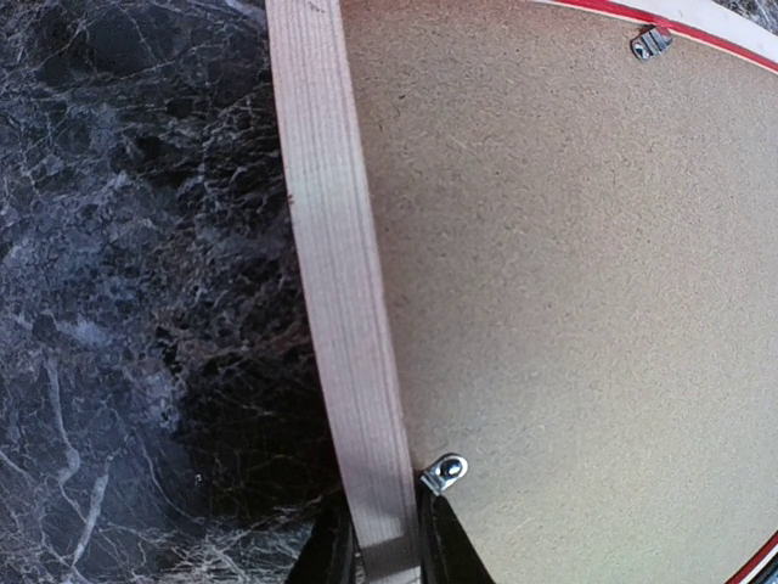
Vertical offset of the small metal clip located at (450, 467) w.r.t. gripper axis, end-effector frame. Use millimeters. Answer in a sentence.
The gripper's vertical error to the small metal clip located at (450, 467), expressed in its own frame, is 2mm up.
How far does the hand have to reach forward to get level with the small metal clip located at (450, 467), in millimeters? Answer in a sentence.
For the fingertips to be even with the small metal clip located at (450, 467), the arm must advance 14mm.
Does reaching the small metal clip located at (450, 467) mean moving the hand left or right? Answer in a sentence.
The lateral correction needed for the small metal clip located at (450, 467) is to the right.
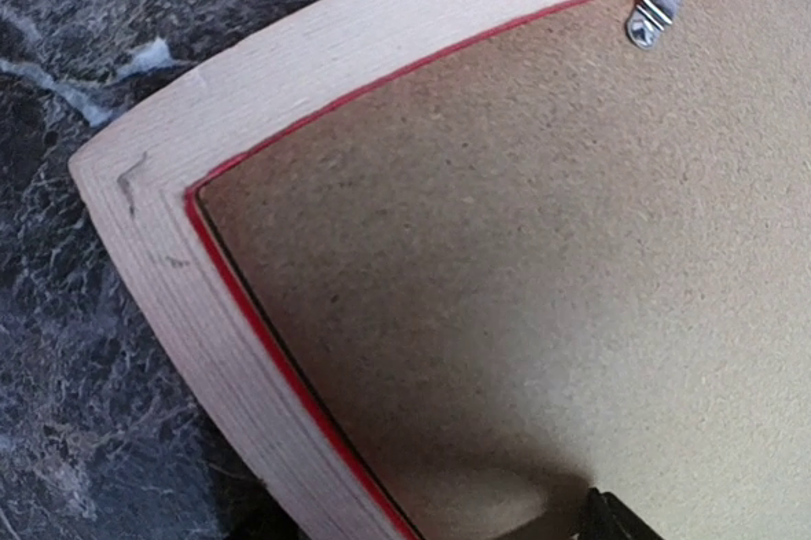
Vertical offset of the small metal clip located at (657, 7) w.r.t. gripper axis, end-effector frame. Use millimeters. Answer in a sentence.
The gripper's vertical error to the small metal clip located at (657, 7), expressed in its own frame, is 106mm up.
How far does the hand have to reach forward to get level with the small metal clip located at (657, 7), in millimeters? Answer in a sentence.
For the fingertips to be even with the small metal clip located at (657, 7), the arm must advance 35mm.
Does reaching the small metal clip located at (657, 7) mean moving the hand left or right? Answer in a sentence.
The lateral correction needed for the small metal clip located at (657, 7) is to the right.
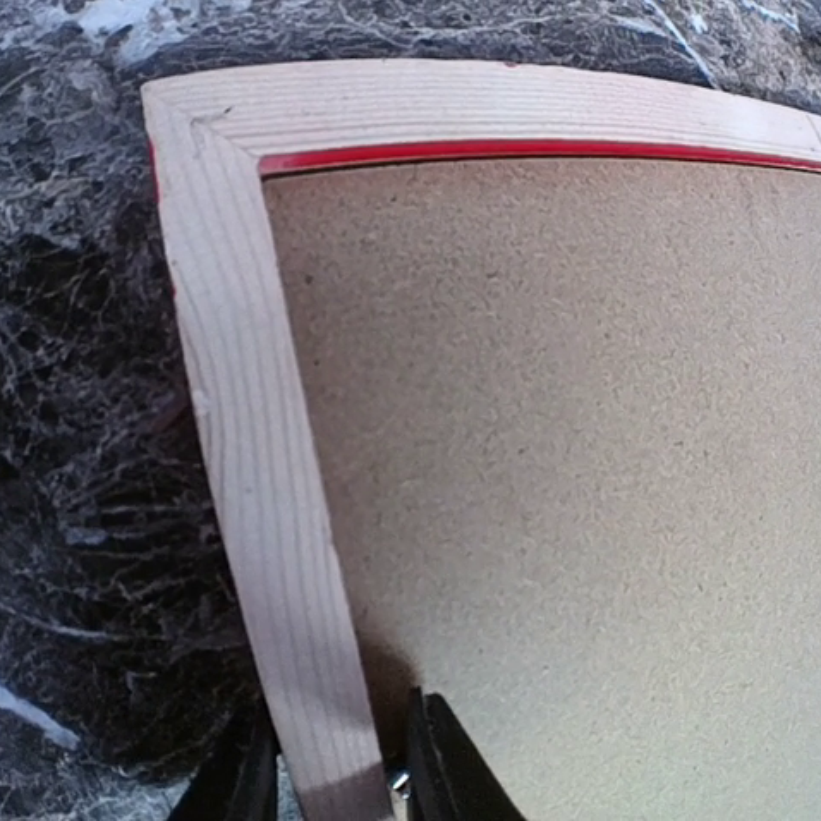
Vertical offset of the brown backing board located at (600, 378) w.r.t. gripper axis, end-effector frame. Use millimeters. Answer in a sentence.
The gripper's vertical error to the brown backing board located at (600, 378), expressed in its own frame, is 49mm up.
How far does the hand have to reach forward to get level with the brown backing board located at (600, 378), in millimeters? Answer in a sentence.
For the fingertips to be even with the brown backing board located at (600, 378), the arm must advance 38mm.
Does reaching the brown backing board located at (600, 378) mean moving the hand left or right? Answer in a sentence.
The lateral correction needed for the brown backing board located at (600, 378) is to the right.
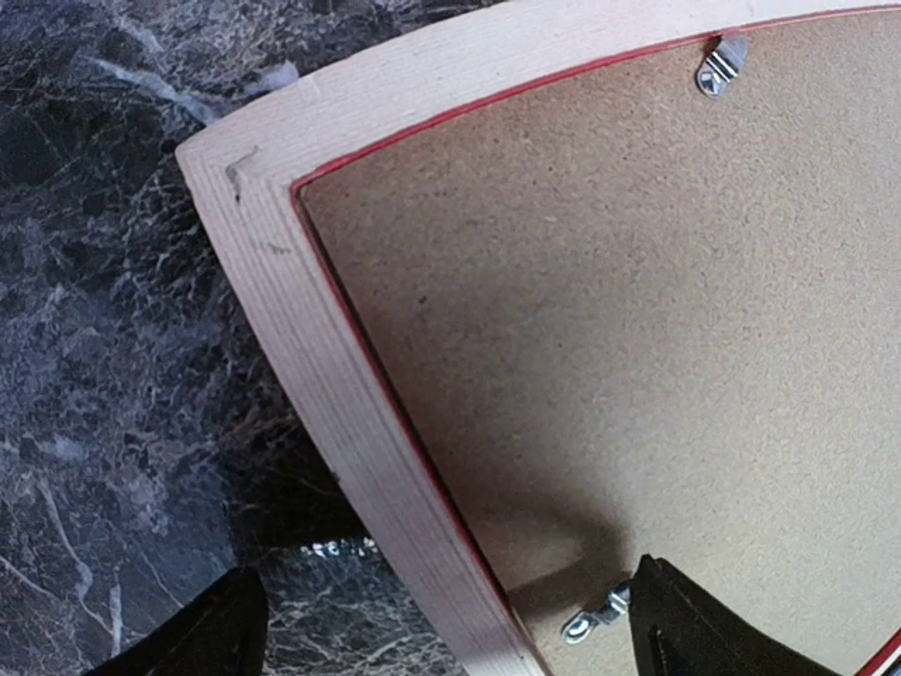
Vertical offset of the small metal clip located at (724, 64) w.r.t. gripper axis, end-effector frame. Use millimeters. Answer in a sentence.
The gripper's vertical error to the small metal clip located at (724, 64), expressed in its own frame, is 112mm up.
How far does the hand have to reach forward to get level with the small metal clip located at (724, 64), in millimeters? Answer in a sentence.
For the fingertips to be even with the small metal clip located at (724, 64), the arm must advance 50mm.
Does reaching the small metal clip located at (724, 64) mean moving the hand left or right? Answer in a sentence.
The lateral correction needed for the small metal clip located at (724, 64) is to the right.
